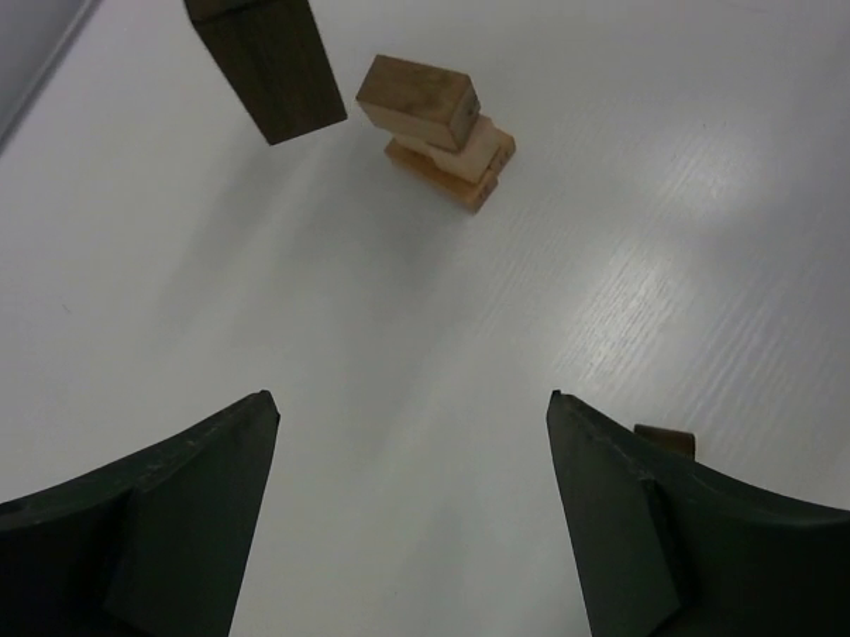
If a tool sweeps the dark brown block at 264,42 leftward in the camera image, does the dark brown block at 264,42 get closer to the tan block at 423,102? no
In standard image pixel coordinates, would the check x(the dark brown block at 264,42) < x(the tan block at 423,102) pass? yes
